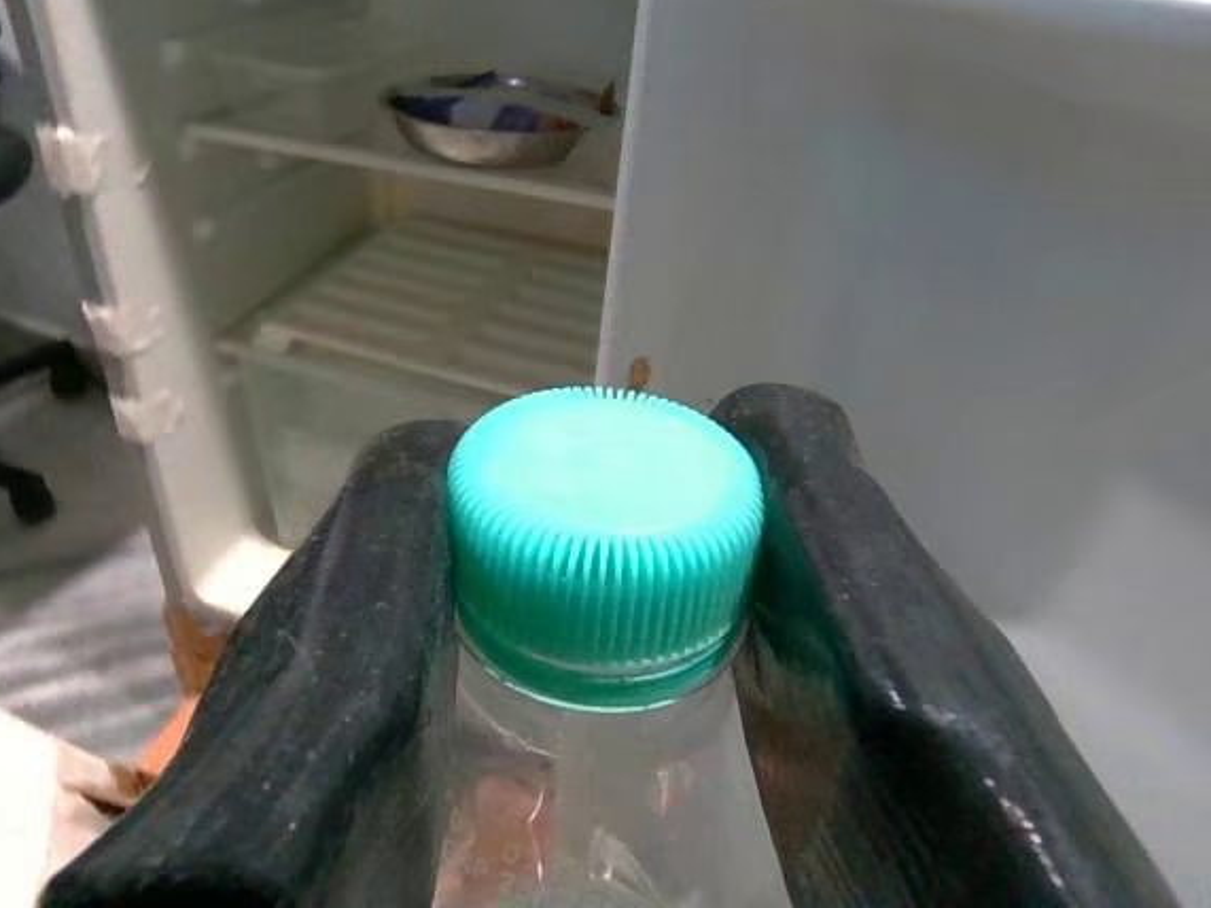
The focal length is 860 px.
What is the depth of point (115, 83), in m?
0.563
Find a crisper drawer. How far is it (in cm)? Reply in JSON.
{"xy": [312, 410], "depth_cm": 72.9}
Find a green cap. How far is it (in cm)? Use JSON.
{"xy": [605, 505], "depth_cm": 7.2}
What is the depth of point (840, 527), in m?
0.069
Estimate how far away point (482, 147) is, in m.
0.554
